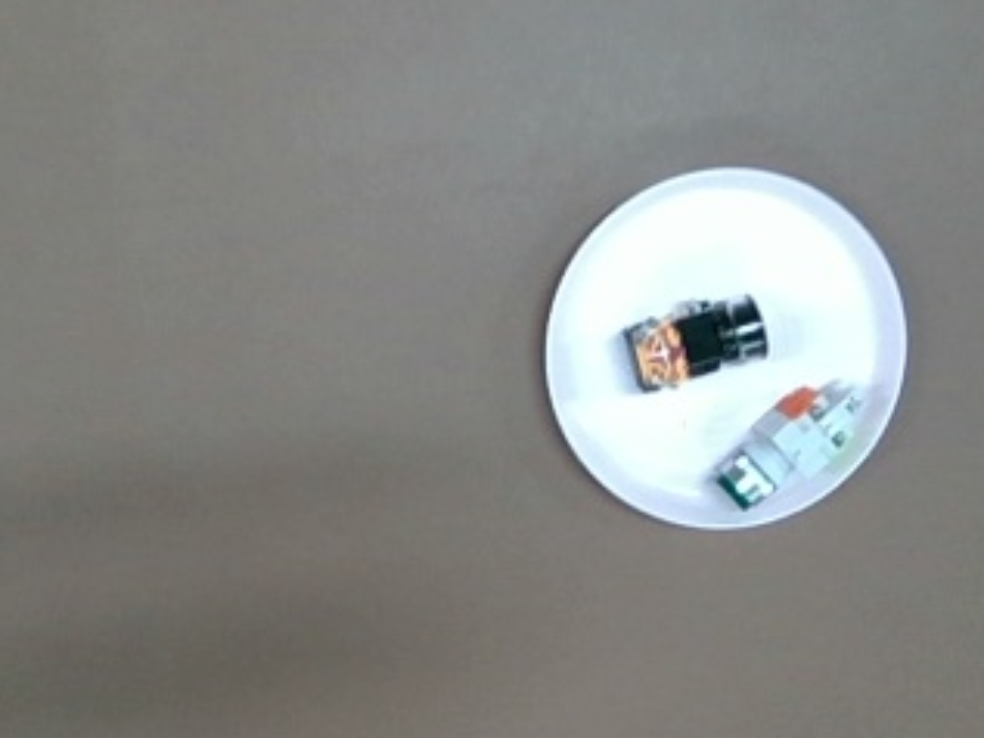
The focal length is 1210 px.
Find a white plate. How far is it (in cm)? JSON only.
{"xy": [715, 234], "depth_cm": 62.0}
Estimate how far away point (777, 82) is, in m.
0.613
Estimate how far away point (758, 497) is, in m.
0.613
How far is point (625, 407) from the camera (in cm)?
63.3
